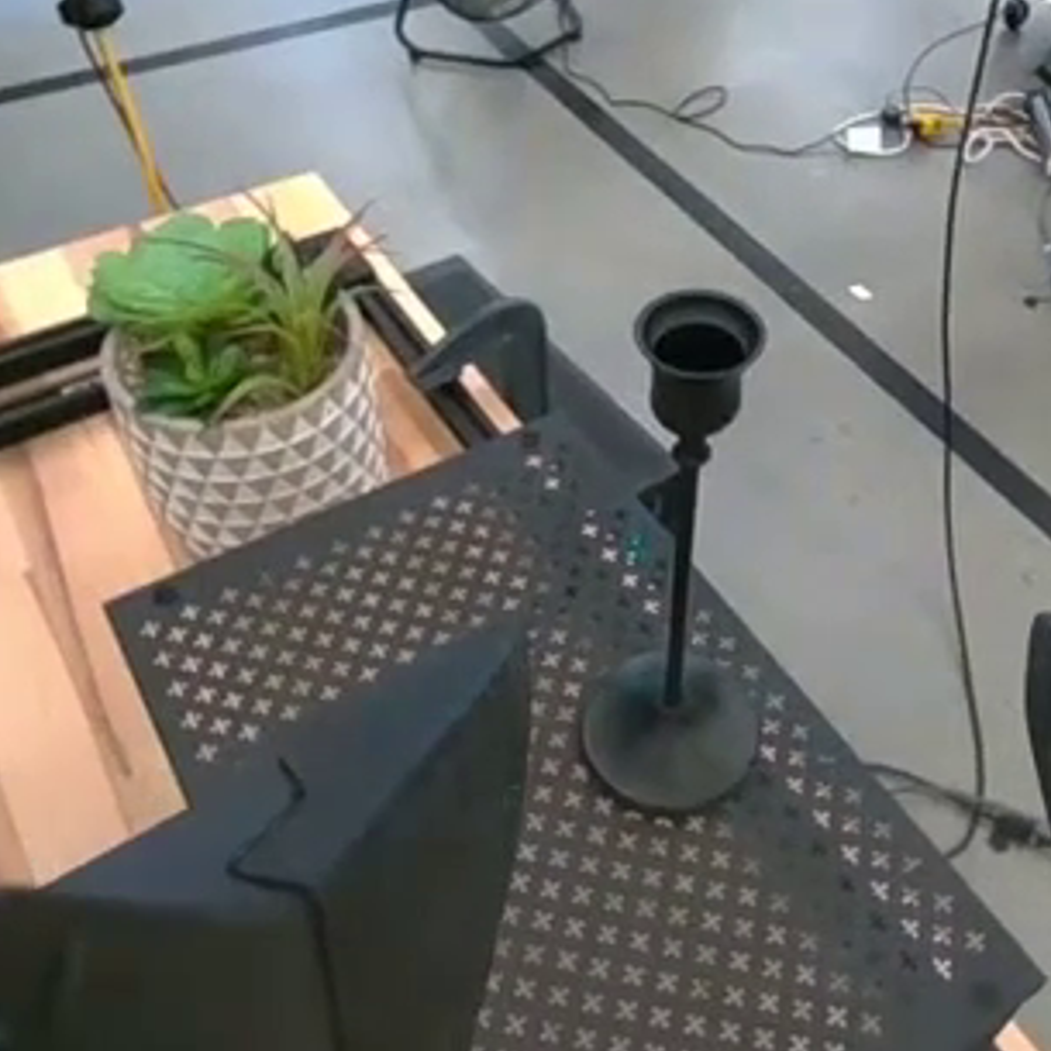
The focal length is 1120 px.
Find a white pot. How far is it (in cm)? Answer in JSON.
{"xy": [236, 477], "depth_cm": 56.2}
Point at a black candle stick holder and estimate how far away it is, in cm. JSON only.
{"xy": [673, 728], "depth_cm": 41.8}
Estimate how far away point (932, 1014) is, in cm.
37.4
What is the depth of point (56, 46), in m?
2.566
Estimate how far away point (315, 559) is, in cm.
47.6
